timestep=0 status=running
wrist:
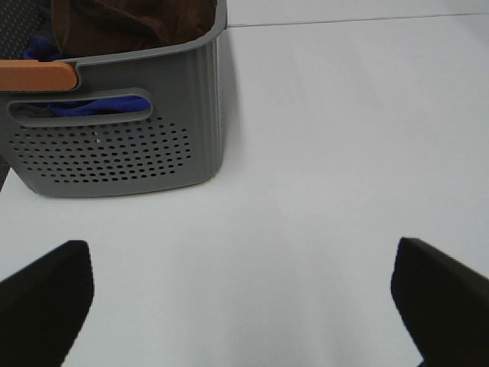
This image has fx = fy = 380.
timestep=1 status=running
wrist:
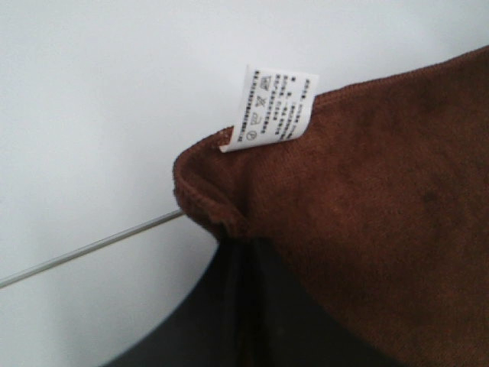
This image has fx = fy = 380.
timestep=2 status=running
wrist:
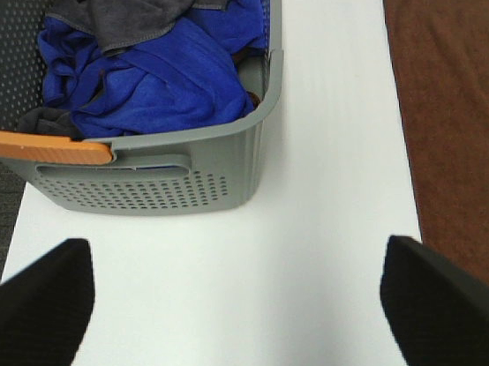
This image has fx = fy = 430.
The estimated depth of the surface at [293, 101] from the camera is 21 inches.
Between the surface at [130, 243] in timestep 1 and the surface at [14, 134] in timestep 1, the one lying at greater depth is the surface at [14, 134] in timestep 1.
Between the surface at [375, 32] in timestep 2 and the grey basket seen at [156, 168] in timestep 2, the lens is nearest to the grey basket seen at [156, 168] in timestep 2.
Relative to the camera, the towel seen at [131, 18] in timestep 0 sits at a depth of 19 inches.
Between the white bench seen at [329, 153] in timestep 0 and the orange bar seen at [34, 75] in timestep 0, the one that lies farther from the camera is the white bench.
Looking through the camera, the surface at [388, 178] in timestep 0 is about 18 inches away.
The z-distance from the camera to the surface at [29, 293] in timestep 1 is 8 inches.
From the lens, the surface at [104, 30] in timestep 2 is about 19 inches away.
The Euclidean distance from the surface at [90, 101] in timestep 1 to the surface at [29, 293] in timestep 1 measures 5 inches.
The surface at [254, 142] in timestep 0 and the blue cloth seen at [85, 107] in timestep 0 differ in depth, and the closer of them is the blue cloth seen at [85, 107] in timestep 0.
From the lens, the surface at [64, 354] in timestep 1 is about 8 inches away.
